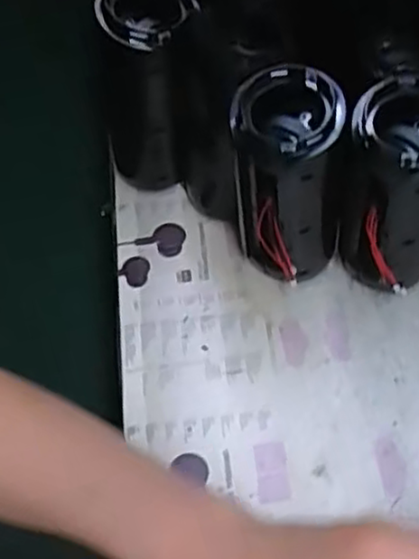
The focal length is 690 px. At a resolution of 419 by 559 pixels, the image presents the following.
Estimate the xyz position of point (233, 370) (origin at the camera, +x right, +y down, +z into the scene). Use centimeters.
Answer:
(1.6, 5.9, 44.6)

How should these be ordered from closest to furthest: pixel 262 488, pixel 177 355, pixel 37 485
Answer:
1. pixel 37 485
2. pixel 262 488
3. pixel 177 355

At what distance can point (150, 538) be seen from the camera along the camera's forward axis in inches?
12.95

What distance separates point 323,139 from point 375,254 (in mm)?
97

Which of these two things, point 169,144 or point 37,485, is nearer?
point 37,485

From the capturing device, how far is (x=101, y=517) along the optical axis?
336 mm

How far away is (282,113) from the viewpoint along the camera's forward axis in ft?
1.299

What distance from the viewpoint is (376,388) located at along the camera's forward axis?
1.415 ft

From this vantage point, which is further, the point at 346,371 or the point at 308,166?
the point at 346,371

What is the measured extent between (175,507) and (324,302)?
19.4 cm

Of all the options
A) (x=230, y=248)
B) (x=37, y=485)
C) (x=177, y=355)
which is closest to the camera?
(x=37, y=485)

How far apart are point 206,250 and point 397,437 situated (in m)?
0.190

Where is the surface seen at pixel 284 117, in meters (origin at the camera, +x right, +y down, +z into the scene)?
(0.043, -0.091, 0.398)

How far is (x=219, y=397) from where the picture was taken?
437mm

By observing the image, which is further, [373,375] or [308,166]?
[373,375]

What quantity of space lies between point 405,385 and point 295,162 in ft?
0.541

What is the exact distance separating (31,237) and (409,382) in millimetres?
761

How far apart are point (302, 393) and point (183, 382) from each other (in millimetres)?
76

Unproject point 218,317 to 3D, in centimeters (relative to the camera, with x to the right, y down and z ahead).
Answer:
(0.6, 2.6, 47.0)

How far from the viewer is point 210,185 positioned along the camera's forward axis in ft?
1.660

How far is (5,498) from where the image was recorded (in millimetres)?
356

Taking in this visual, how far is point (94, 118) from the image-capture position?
966 millimetres

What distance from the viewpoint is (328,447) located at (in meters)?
0.411
